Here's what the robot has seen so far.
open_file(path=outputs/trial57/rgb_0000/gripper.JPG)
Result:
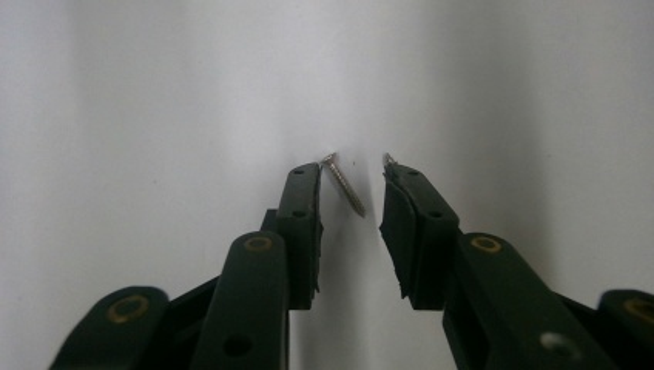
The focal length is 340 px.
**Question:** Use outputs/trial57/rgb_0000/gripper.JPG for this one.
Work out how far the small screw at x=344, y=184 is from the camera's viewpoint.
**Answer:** That's 4.5 inches.

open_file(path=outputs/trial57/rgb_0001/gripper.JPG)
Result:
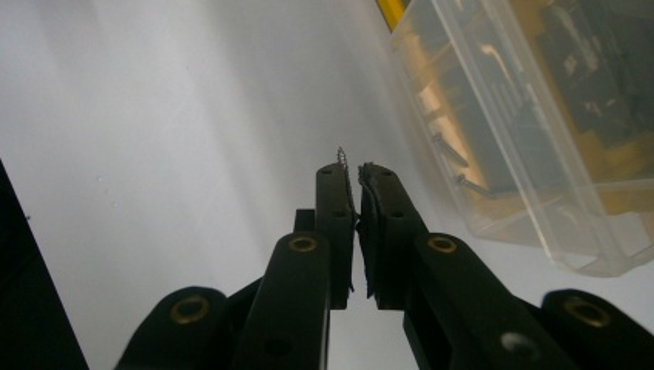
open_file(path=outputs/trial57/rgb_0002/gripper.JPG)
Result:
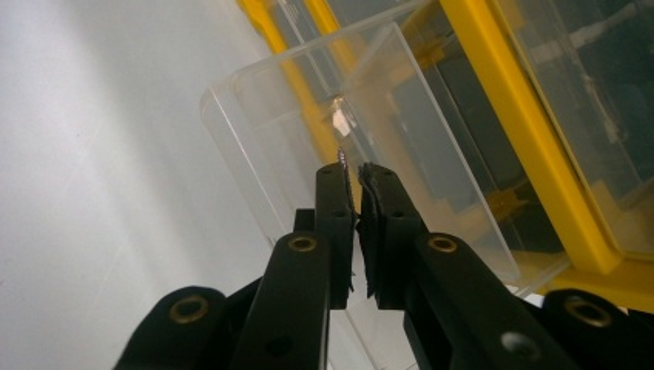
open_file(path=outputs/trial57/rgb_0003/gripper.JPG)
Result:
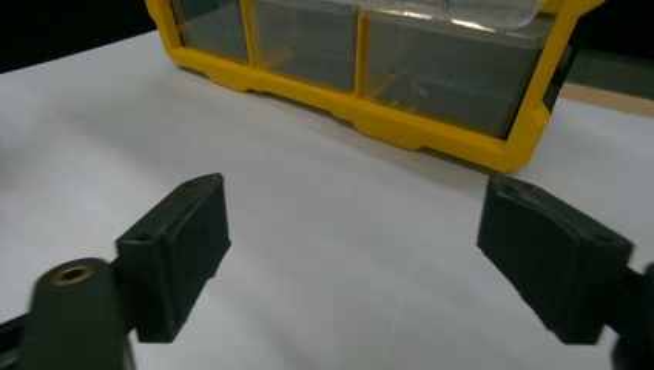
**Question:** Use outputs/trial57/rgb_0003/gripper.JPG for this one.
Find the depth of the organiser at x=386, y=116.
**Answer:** About 10.2 inches from the camera.

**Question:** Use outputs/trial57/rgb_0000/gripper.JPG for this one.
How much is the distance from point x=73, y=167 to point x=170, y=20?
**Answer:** Best guess: 2.4 inches.

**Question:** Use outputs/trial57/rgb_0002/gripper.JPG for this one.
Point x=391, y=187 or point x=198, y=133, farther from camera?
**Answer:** Point x=198, y=133 is the farther one.

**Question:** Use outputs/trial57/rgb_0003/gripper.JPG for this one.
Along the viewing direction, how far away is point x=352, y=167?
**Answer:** Roughly 10.0 inches from the viewpoint.

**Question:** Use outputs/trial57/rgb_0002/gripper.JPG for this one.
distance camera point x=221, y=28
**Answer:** I'd estimate 12.0 inches.

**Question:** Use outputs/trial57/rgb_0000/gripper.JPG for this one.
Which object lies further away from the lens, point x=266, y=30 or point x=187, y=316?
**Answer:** I'd go with point x=266, y=30.

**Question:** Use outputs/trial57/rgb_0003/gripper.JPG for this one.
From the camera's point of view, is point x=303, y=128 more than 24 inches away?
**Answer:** No.

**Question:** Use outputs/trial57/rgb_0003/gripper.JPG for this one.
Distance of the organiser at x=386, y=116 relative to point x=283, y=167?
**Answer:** About 3.5 inches.

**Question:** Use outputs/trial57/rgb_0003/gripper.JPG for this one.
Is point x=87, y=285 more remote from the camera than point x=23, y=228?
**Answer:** No.

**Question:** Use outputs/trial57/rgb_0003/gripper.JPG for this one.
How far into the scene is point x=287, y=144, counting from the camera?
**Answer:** Close to 11.0 inches.

